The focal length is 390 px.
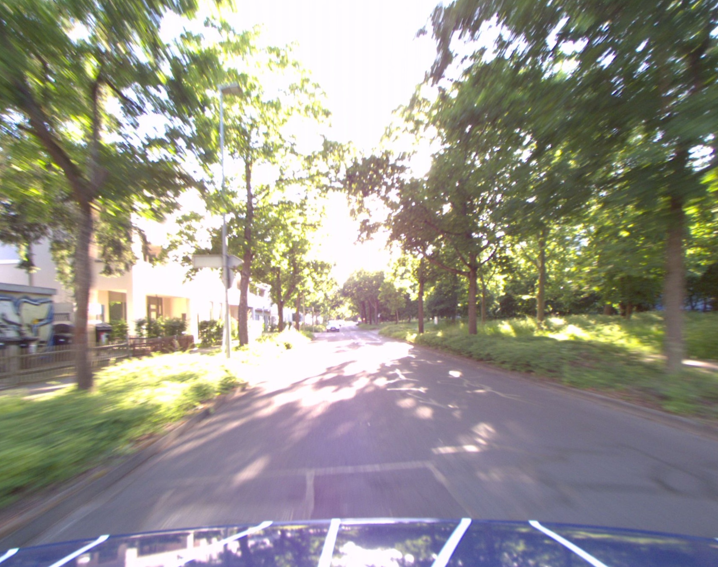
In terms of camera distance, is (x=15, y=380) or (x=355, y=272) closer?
(x=15, y=380)

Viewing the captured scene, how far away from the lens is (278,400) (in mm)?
8204

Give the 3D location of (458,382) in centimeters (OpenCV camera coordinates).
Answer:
(256, 257, 993)

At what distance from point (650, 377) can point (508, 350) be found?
3885 mm

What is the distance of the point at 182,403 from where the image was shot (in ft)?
20.7

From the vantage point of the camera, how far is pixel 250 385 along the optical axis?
32.1ft

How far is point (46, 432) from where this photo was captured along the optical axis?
3954mm

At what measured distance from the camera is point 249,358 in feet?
47.8

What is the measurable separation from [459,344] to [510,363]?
180 inches

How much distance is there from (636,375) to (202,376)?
9.23 m

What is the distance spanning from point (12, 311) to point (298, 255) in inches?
619

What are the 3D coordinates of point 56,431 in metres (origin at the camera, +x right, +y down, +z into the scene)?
(-3.52, 1.70, 4.12)

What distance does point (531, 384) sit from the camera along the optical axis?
30.6 ft

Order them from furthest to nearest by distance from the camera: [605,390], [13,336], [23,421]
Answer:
[13,336]
[605,390]
[23,421]

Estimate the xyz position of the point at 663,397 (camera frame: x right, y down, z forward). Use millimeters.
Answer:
(4880, 1845, 6356)

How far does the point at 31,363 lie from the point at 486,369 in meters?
12.6

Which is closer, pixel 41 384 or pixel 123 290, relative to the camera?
pixel 41 384

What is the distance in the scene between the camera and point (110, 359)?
486 inches

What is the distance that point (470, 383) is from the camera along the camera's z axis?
32.5 ft

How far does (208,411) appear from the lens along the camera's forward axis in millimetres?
6679

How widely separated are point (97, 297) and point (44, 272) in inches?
134

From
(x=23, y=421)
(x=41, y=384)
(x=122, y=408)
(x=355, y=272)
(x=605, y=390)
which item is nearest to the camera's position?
(x=23, y=421)

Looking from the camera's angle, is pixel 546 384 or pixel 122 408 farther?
pixel 546 384
